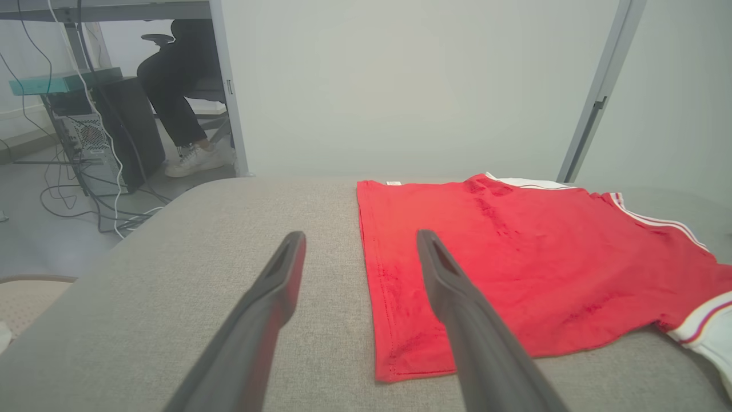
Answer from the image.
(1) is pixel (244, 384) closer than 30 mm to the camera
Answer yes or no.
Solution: no
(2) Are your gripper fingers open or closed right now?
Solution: My gripper fingers are open, with a gap between them.
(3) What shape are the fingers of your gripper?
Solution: They are long and narrow, with rounded tips.
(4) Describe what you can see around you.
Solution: A red garment with white trim lies on a grey surface in front of my two dark gripper fingers. Behind the surface is a pale panel, and at the left a seated person's legs, a computer tower and loose cables are visible under a desk.
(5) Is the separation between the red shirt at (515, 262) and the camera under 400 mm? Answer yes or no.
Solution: yes
